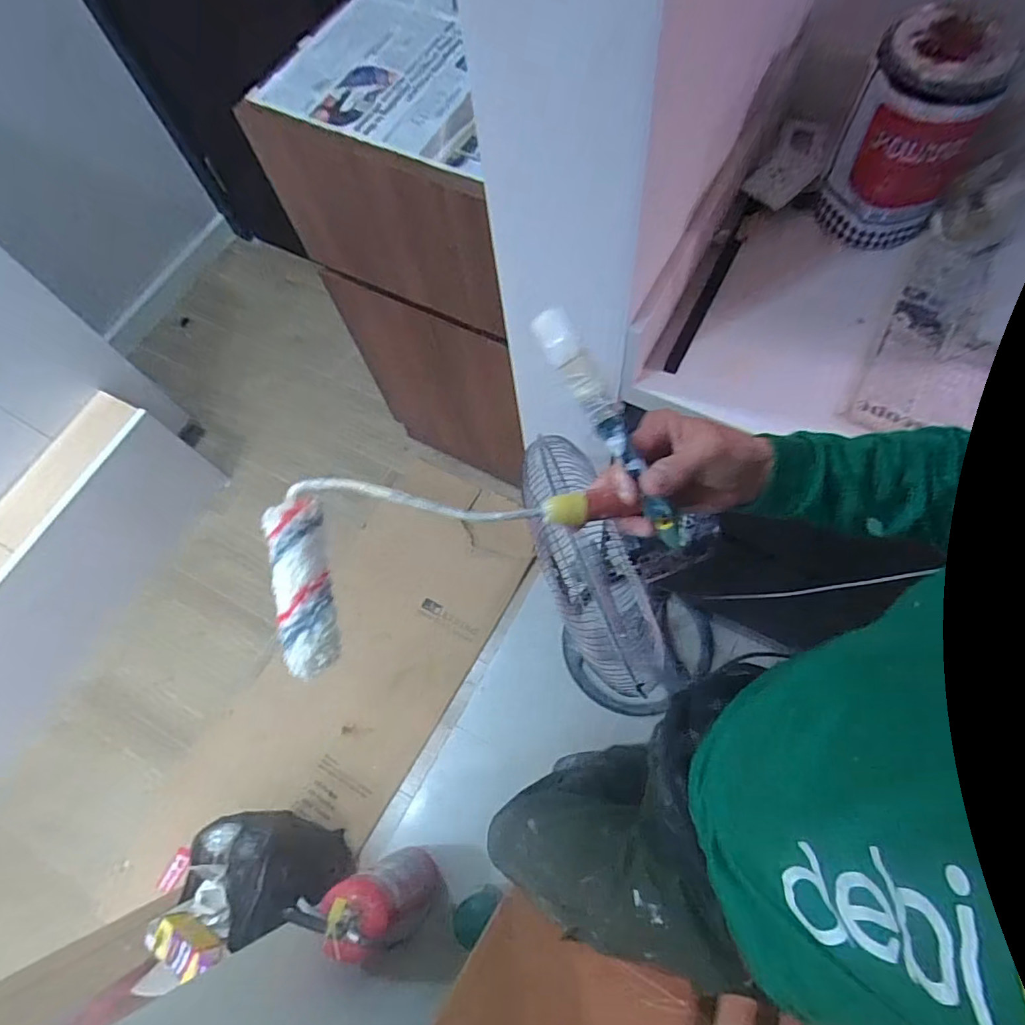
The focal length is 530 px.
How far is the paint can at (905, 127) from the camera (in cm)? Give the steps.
Opposite edges: (970, 12), (853, 247)
Physical span ~ 36.9 cm
Span in pixels = sqrt((970 - 853)**2 + (247 - 12)**2) = 263 px
Depth = focal length * physical span / span in pixels = 530 * 36.9 / 263 = 74.4 cm
